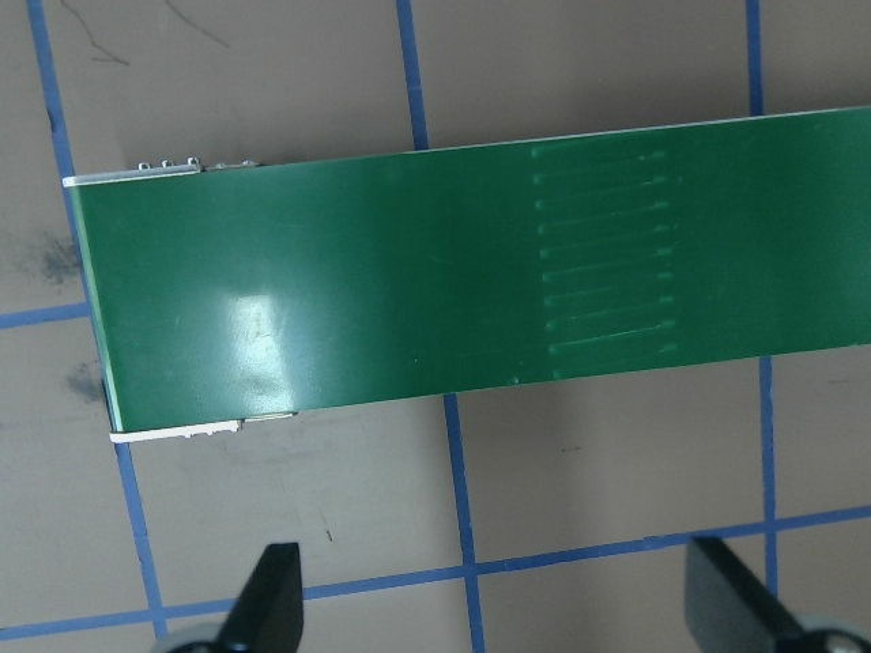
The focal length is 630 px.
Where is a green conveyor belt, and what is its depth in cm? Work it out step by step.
Position in the image: (297, 286)
Edges: (470, 147), (495, 386)
Span in the image = √((495 - 470)² + (386 - 147)²) = 240 px
Physical span ≈ 14.7 cm
Depth = focal length · physical span / span in the image = 630 · 14.7 / 240 = 38.6 cm
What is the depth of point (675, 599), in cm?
50.4
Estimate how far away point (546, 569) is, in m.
0.493
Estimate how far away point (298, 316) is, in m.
0.385
